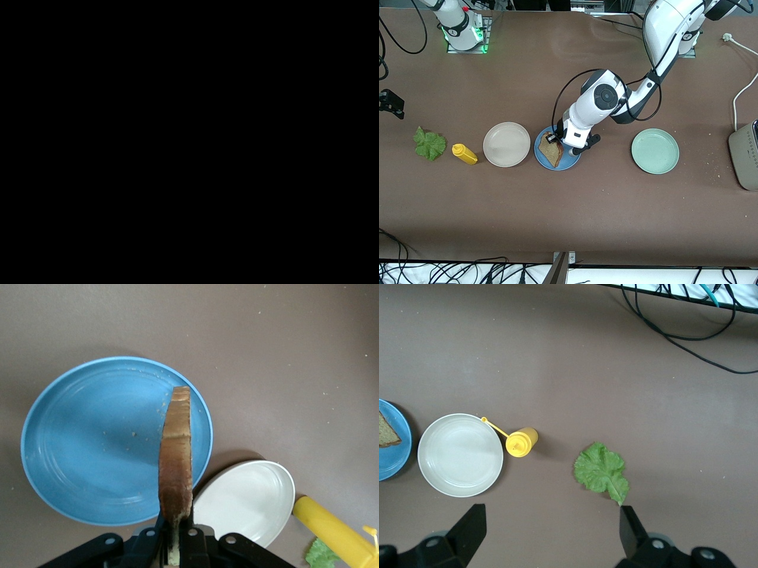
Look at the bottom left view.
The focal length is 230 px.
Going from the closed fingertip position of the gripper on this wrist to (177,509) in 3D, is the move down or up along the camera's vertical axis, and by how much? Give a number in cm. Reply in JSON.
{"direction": "up", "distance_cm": 2.1}

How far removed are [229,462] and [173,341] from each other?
0.190 meters

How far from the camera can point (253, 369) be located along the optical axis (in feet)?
0.995

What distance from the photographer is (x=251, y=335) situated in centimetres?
28.6

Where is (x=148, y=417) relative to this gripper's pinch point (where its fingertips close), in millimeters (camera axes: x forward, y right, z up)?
(98, -38, 75)

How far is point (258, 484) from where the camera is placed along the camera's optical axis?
356mm

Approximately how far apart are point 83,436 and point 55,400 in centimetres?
4.6

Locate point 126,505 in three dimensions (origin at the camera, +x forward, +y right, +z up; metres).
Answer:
(0.278, -0.079, -0.094)

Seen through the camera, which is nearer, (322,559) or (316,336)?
(316,336)

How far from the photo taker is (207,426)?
0.271 metres

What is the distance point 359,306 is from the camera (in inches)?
12.94

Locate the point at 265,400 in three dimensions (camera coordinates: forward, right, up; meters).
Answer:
(0.327, 0.105, 0.040)

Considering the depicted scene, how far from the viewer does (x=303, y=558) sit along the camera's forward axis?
0.471 metres

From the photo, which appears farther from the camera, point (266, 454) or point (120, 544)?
point (266, 454)

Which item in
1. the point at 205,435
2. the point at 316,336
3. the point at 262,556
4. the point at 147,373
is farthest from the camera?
the point at 316,336

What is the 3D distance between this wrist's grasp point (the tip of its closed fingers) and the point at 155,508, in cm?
13.5

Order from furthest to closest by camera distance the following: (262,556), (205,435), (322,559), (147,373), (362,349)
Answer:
(322,559) > (362,349) > (205,435) > (147,373) > (262,556)

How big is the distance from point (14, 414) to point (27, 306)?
0.102 meters

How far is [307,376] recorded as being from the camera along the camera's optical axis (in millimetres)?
340

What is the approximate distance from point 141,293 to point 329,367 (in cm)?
29.1

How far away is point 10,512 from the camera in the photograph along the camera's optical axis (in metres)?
0.254

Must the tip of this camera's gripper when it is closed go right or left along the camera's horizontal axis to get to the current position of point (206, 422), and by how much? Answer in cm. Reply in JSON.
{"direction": "right", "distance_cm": 2.8}

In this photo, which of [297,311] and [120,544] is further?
[297,311]

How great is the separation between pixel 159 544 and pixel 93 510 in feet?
0.581

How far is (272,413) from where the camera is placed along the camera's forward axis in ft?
1.117

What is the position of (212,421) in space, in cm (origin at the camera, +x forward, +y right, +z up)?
(30.7, 2.9, 0.9)

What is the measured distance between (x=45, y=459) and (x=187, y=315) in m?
0.212
